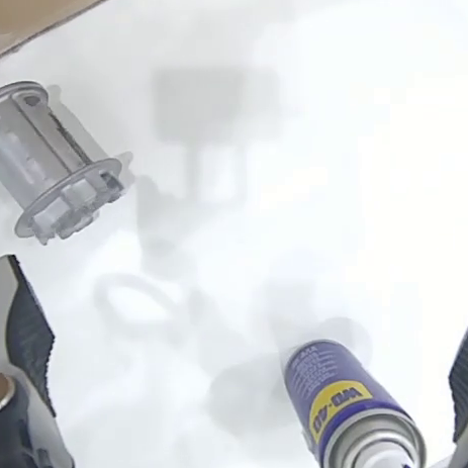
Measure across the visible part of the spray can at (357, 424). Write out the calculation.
Physical span ≈ 4.3 cm
Edge pixels: (310, 450), (397, 404)
Span in pixels = sqrt((397 - 310)^2 + (450 - 404)^2) = 98 px
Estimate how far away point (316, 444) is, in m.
0.21
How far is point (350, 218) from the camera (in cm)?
28.6
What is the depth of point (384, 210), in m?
0.29
